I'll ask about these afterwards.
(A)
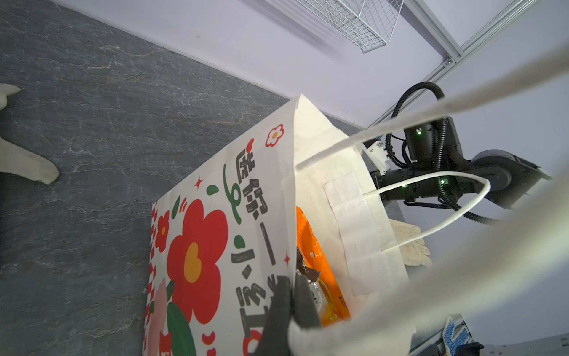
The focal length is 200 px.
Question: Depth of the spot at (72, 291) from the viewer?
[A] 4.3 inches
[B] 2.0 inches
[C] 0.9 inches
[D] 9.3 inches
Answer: D

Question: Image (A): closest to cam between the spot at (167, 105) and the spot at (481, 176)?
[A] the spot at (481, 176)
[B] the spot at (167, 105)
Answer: A

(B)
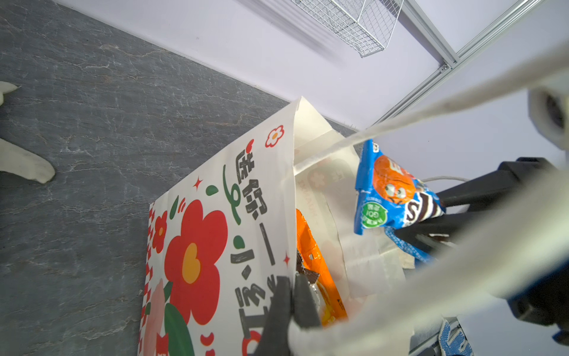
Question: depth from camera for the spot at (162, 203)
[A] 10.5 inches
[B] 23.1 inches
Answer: A

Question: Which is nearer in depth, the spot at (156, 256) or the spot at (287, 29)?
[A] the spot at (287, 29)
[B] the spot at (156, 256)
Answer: B

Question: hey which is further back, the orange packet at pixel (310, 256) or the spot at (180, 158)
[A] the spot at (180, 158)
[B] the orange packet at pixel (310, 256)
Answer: A

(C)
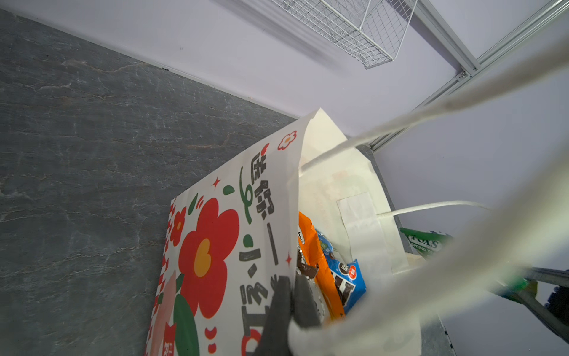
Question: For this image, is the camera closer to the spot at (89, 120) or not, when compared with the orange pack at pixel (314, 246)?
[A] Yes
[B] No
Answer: B

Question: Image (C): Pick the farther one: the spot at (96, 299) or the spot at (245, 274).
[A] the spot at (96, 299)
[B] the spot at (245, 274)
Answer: A

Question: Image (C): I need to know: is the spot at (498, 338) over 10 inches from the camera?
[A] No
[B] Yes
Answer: B

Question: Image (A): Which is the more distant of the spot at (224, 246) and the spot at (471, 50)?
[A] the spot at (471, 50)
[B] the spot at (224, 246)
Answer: A

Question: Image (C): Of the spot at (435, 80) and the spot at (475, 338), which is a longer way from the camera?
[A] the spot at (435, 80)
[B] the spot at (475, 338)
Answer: A

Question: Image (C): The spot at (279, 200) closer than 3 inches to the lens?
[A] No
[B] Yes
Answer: A

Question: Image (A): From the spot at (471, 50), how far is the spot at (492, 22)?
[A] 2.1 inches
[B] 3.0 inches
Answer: B

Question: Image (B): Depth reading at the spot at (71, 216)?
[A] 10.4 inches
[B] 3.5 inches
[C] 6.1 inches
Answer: A

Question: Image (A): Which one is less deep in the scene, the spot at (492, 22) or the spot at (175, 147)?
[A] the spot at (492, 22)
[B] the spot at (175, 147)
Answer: B

